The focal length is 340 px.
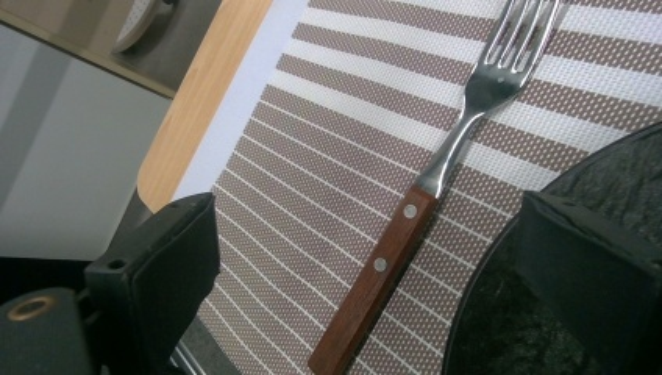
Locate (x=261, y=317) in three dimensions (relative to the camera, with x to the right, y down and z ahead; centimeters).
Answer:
(-3.9, 7.3, 18.9)

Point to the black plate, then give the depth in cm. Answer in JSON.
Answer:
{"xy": [500, 324], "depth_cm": 11.2}

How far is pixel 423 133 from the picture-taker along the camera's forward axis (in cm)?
16.4

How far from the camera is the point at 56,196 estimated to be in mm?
1035

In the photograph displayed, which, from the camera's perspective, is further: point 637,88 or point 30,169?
point 30,169

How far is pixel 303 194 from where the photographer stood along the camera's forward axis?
7.56 inches

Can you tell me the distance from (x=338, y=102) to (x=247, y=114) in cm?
7.1

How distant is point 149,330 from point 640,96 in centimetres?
17.1

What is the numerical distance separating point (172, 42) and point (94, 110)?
54.6cm

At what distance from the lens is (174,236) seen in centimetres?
7.2

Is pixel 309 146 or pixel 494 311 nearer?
pixel 494 311

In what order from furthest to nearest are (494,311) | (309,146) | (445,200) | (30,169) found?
1. (30,169)
2. (309,146)
3. (445,200)
4. (494,311)

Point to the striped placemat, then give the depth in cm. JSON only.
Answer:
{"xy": [313, 157], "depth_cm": 19.4}

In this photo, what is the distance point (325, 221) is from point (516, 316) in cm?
9.8

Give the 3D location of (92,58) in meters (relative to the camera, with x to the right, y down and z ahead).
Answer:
(-0.711, -0.384, 1.000)

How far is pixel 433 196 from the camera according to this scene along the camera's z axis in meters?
0.145

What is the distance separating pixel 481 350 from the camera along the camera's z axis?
0.113 metres

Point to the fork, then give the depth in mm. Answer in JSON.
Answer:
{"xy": [422, 188], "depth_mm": 149}

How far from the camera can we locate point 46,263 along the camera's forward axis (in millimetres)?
902

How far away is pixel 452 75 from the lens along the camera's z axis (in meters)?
0.162
